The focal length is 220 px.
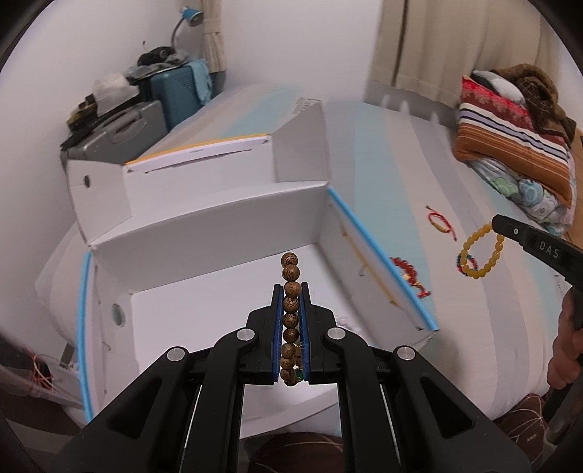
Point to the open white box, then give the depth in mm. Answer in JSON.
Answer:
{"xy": [204, 232], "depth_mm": 273}

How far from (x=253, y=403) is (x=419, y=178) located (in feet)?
2.31

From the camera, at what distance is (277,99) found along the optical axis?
37.01 inches

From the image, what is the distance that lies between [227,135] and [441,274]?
2.435 feet

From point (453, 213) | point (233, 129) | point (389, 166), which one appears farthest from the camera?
point (233, 129)

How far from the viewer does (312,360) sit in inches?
2.54

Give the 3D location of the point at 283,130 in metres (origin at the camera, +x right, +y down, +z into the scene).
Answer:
(-0.012, -0.219, 0.412)

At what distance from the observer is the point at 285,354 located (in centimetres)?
10.0

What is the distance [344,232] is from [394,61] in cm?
106.1

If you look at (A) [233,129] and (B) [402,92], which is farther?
(B) [402,92]

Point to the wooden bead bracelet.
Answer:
(290, 291)

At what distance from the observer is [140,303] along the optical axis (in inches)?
11.10

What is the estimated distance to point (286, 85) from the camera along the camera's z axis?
105.1 cm

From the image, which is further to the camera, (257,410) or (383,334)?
(383,334)

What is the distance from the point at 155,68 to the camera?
0.65 meters

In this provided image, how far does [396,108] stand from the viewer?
102.1 cm

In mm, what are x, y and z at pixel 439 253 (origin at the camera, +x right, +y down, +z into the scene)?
(308, 30, 384)

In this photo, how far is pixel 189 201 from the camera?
44.5cm

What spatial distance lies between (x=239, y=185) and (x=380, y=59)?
3.222 ft
